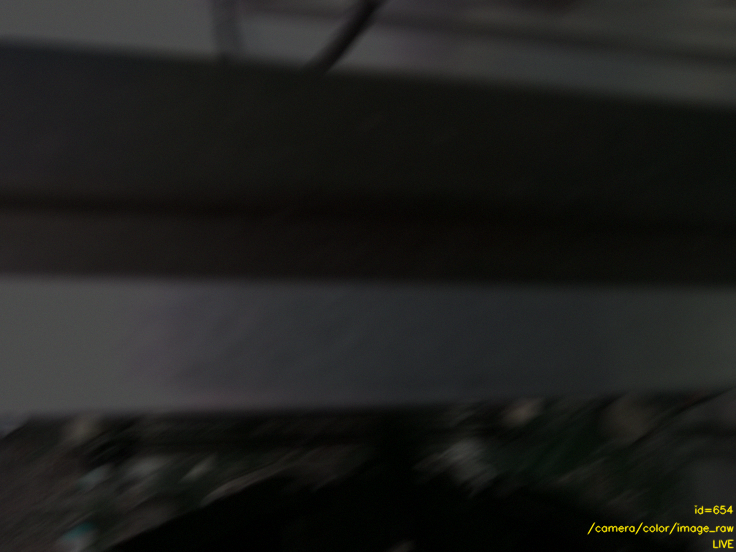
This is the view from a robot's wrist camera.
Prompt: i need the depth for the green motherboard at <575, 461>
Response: About 7.4 in

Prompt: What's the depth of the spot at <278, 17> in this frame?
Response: About 8.4 in

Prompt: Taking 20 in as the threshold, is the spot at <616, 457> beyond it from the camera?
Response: No

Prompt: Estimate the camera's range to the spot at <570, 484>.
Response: About 7.3 in

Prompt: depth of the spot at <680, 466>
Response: About 7.7 in

